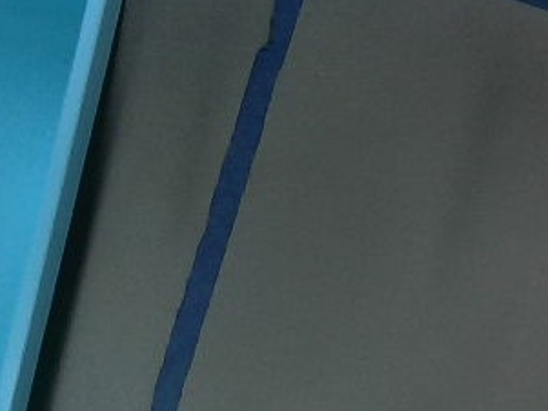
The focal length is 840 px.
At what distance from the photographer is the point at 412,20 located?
0.311m

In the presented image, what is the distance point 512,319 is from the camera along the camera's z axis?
319 mm

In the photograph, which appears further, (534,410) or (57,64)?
(534,410)

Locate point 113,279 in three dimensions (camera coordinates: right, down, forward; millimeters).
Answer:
(-59, 27, 304)

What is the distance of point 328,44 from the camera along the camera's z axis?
0.308 m

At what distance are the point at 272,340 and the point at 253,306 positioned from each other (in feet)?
0.048

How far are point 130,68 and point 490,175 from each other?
0.446ft

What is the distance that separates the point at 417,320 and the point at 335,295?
0.106ft

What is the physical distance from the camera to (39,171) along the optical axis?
300 millimetres

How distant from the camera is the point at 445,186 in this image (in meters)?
0.314

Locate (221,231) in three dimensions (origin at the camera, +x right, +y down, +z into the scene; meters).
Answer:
(-0.019, 0.010, 0.307)

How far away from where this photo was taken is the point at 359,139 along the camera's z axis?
31.1 centimetres

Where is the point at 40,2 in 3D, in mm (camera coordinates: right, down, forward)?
(-82, -71, 297)

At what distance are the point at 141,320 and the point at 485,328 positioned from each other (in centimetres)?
12.8

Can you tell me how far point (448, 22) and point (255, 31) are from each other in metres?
0.069

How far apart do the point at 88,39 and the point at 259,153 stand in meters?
0.123

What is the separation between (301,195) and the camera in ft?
1.016

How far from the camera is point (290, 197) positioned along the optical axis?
309 millimetres

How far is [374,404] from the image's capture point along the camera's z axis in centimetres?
31.6
